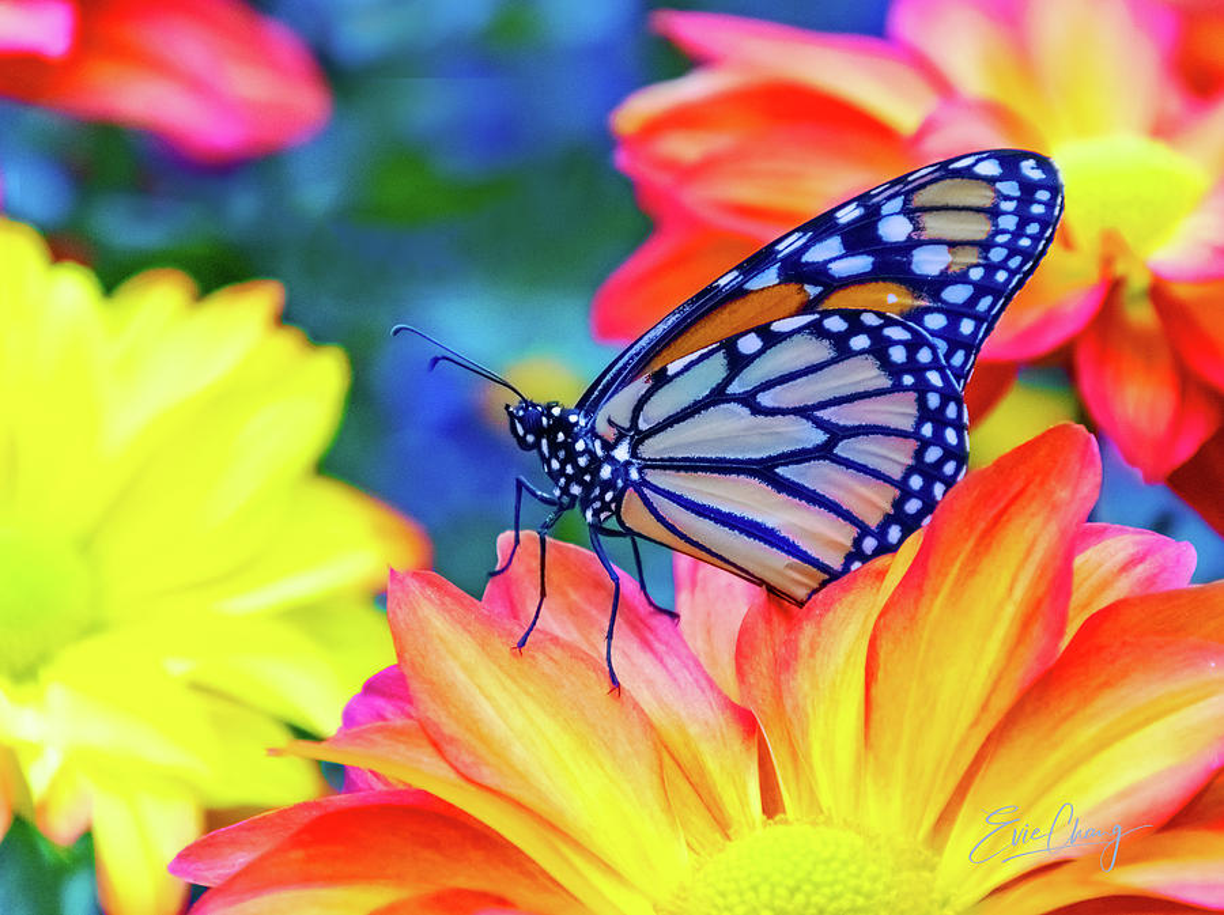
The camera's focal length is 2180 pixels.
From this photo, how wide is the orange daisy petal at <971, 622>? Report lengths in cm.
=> 1.5 cm
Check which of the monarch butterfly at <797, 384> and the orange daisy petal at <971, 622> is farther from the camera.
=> the monarch butterfly
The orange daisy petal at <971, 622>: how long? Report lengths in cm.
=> 3.7 cm
